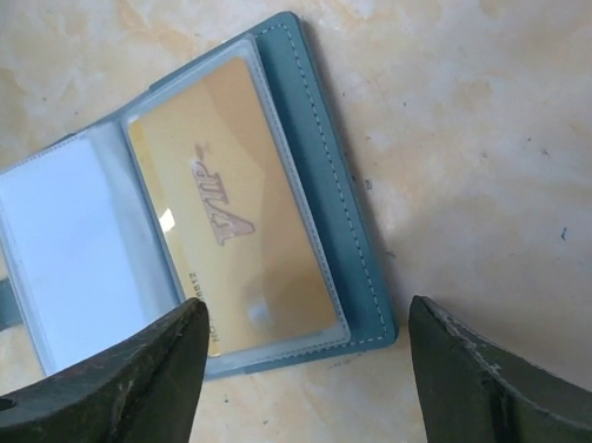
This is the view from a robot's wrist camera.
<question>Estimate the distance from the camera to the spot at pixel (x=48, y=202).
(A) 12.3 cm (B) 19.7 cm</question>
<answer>B</answer>
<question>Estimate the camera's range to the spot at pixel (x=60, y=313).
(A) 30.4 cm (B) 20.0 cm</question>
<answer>B</answer>
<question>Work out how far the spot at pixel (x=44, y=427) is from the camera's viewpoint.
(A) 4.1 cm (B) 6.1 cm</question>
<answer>B</answer>
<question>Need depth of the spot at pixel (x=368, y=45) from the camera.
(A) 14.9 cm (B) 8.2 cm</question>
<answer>A</answer>
